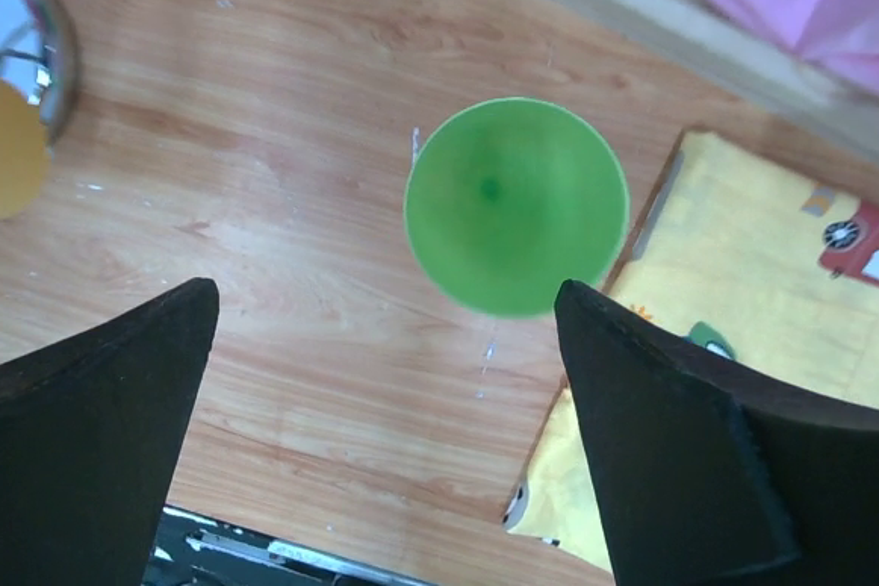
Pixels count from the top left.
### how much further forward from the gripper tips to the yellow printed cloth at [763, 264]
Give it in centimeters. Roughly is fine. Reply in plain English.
Close to 13 cm.

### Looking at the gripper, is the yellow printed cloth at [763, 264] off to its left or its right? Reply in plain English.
Easy: right.

